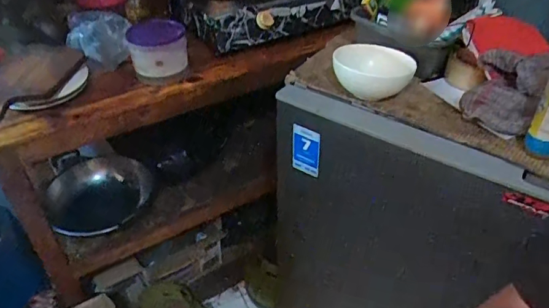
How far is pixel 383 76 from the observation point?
754mm

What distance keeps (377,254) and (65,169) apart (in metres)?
0.90

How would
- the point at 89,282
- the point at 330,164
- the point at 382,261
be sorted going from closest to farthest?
the point at 330,164 → the point at 382,261 → the point at 89,282

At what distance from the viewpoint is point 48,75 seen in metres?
1.11

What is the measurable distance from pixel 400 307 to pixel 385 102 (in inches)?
22.08

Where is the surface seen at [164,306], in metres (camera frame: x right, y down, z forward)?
(-0.354, 0.492, 1.426)

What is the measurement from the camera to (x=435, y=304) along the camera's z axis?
1.02 metres

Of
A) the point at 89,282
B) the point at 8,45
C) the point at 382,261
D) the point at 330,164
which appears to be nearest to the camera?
the point at 330,164

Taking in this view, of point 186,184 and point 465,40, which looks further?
point 186,184

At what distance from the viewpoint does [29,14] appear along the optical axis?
1069 millimetres

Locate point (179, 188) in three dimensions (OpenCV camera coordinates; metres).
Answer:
(-0.304, 0.110, 1.408)

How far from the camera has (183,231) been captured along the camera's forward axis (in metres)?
1.50

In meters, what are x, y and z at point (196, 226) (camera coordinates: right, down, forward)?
(-0.265, 0.244, 1.497)

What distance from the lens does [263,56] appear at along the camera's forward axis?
1189mm

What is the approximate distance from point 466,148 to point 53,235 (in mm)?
1001

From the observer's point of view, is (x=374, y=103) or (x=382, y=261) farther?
(x=382, y=261)

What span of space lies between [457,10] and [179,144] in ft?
2.67

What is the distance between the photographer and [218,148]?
1.35 m

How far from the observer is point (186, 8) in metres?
1.27

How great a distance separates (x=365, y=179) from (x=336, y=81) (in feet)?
0.62

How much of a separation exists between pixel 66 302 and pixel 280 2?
1.11 meters

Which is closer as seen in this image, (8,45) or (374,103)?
(374,103)

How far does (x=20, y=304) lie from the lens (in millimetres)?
1441
